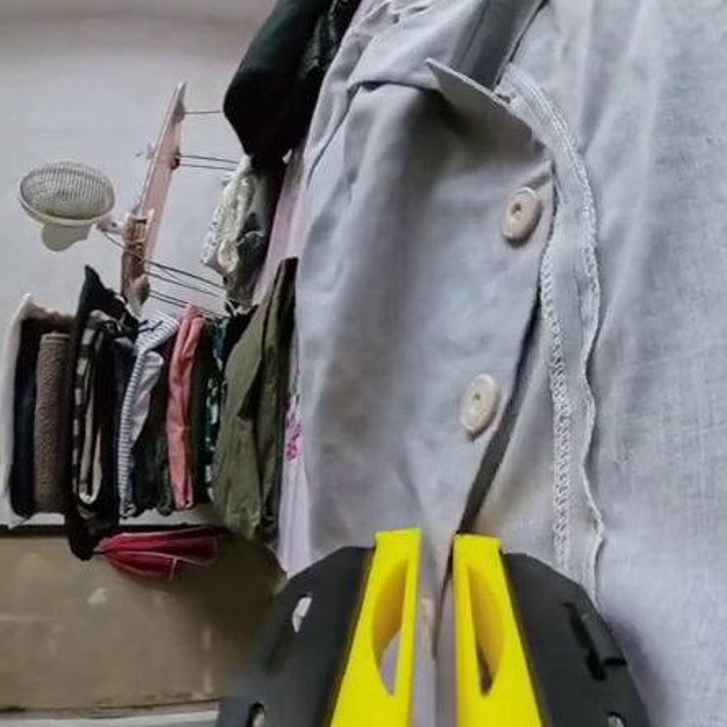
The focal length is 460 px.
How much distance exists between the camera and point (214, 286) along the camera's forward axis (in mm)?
1354

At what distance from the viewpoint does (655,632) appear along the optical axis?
8.2 cm

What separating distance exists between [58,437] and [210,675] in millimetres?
1522

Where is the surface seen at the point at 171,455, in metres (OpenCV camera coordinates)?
(-0.341, 0.142, 0.778)

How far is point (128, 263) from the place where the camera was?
45.28 inches

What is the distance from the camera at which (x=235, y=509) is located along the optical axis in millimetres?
544

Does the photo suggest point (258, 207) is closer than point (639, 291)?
No

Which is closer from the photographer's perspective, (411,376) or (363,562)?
(363,562)

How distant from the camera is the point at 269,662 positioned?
0.226 ft

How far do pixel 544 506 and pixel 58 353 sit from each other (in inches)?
33.76

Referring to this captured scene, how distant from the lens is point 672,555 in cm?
8.8

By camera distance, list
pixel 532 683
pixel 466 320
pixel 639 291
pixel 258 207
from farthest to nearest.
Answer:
pixel 258 207
pixel 466 320
pixel 639 291
pixel 532 683

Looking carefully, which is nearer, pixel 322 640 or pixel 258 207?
pixel 322 640

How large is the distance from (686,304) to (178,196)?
5.652ft

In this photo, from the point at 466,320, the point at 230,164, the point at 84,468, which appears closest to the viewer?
the point at 466,320

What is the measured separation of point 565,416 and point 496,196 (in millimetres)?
113

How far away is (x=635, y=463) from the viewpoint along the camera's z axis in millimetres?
107

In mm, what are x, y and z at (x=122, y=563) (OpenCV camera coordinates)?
(-958, 689, 1548)

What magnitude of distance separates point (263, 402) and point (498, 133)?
0.426 meters

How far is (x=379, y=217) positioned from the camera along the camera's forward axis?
23.4cm

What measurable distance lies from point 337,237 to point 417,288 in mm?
55

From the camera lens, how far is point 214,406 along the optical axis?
819mm

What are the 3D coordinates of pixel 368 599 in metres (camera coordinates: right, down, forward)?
(0.000, 0.046, 0.083)
